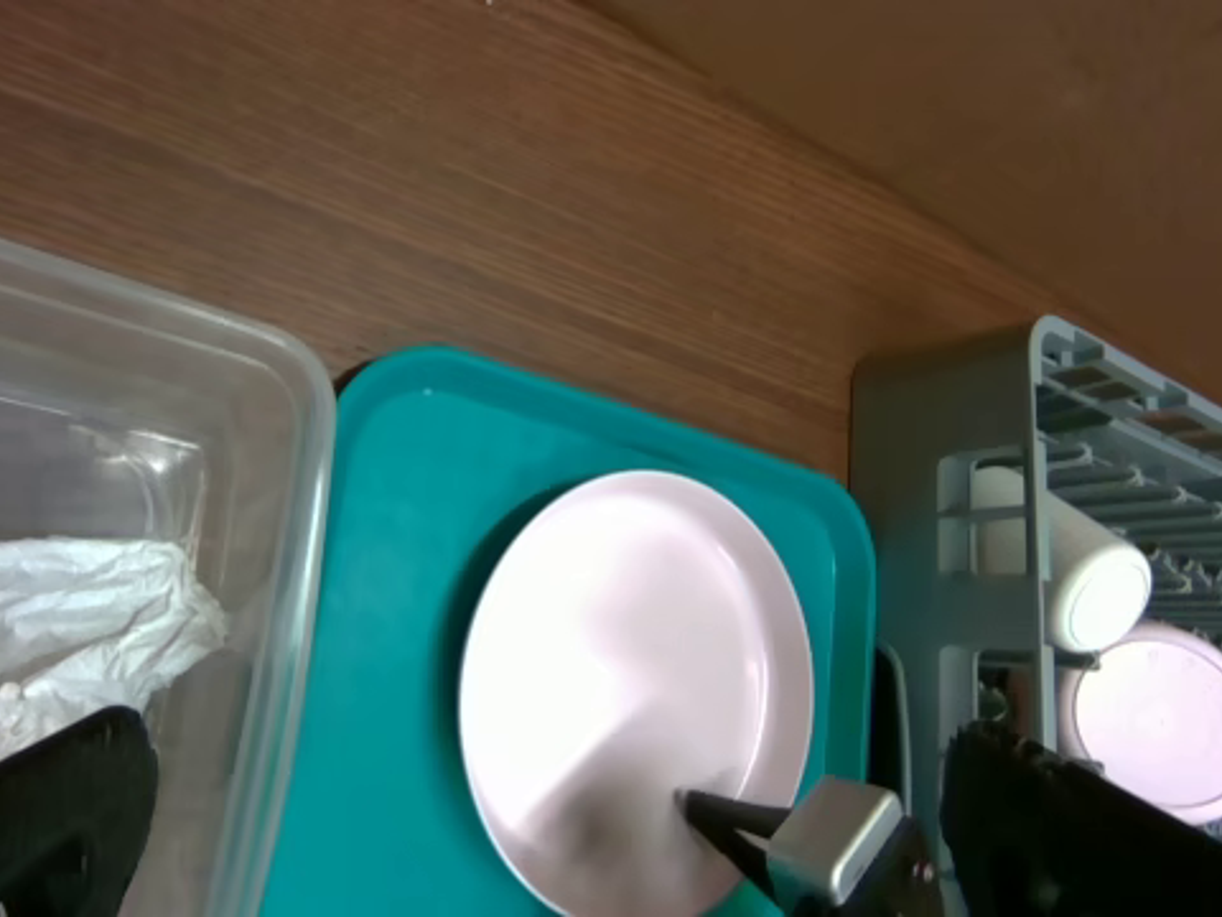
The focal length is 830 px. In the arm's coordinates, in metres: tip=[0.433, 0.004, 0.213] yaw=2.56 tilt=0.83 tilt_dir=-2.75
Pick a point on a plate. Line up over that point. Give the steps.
Plate: at (637, 691)
Going straight down, the gripper lands at: (280, 687)
Error right in the picture ≈ 0.180 m
Error up in the picture ≈ -0.011 m
Picture right, in the arm's axes = (cos(yaw), sin(yaw)) = (cos(2.56), sin(2.56)) = (-0.836, 0.549)
Picture up, in the arm's axes = (-sin(yaw), cos(yaw)) = (-0.549, -0.836)
Move = error right × picture right + error up × picture up = 0.180 × (-0.836, 0.549) + (-0.011) × (-0.549, -0.836) = (-0.144, 0.108) m
New position = tip + move = (0.433, 0.004) + (-0.144, 0.108) = (0.289, 0.112) m
Distance to move = √((-0.144)² + 0.108²) = 0.180 m
Lined up before moving (within 0.02 m)? 0.180 ≥ 0.02, so no
